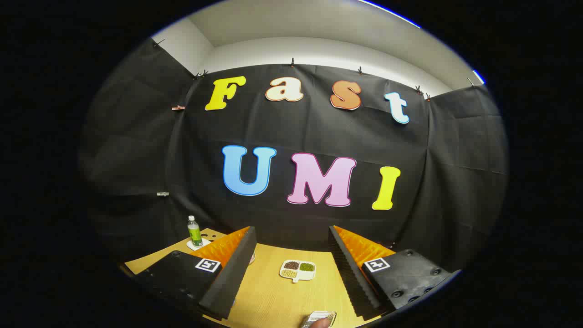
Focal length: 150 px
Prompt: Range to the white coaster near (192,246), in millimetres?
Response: 558 millimetres

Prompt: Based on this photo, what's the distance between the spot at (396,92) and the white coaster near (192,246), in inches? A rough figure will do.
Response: 68 inches

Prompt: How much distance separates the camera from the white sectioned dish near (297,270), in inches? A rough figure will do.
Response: 21 inches

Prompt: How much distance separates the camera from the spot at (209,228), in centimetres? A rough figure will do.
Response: 89 centimetres

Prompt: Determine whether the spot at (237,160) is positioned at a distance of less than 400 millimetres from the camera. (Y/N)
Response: N

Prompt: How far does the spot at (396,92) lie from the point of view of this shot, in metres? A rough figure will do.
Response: 0.77 metres

